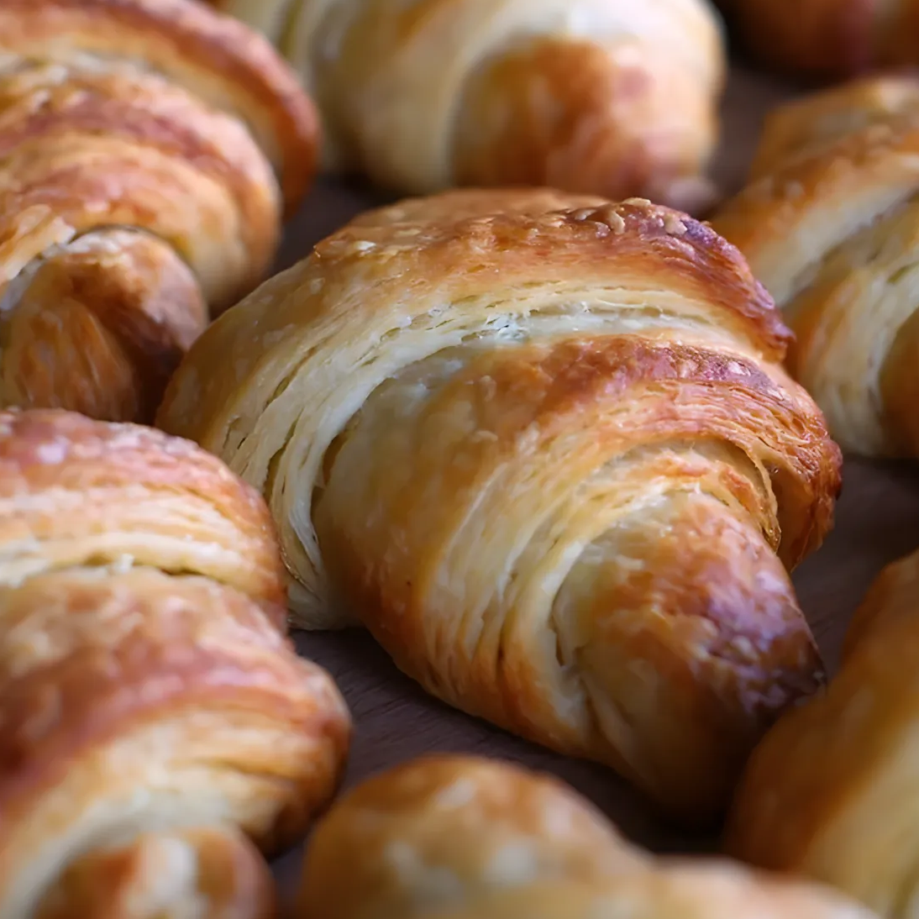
The breadth of the crescent-shaped roll at (537, 470) is about 0.067m.
The crescent-shaped roll at (537, 470) appears at a camera distance of 0.311m.
